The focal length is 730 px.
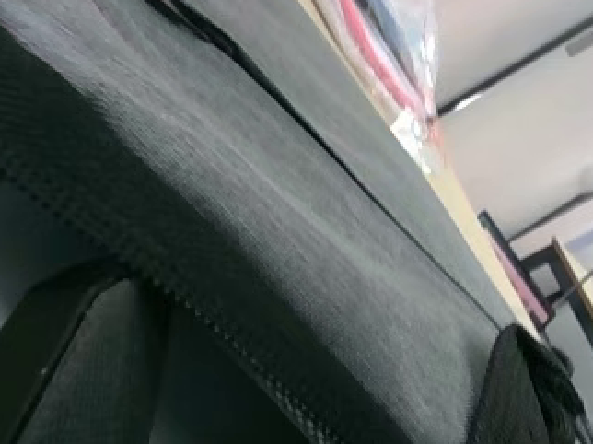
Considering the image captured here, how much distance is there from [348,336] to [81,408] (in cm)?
3.9

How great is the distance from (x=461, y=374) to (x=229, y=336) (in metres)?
0.059

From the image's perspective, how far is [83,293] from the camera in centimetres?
8.1

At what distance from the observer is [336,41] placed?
619 mm

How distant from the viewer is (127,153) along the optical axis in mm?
89

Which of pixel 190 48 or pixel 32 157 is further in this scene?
pixel 190 48

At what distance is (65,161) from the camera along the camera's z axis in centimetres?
8.2

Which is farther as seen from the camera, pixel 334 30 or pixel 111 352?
pixel 334 30

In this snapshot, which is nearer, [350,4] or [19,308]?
[19,308]

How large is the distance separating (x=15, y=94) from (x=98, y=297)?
0.98 inches

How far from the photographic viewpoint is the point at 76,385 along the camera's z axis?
0.073 metres

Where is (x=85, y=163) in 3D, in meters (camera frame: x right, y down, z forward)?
(-0.023, -0.007, 0.083)

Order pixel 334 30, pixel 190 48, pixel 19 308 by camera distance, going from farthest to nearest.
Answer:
pixel 334 30, pixel 190 48, pixel 19 308

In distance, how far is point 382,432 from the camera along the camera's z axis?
0.288 ft

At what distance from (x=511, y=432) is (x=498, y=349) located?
0.111 feet

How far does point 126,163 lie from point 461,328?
0.296 feet

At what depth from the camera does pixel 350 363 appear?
0.315 ft

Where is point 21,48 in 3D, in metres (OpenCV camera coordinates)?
(-0.033, -0.021, 0.090)

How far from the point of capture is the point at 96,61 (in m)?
0.101

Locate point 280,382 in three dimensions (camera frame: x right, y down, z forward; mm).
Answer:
(-2, 18, 81)

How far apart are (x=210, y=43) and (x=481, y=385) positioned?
0.101 m

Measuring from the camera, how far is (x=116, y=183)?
0.085 meters

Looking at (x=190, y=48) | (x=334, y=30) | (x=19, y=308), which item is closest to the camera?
(x=19, y=308)
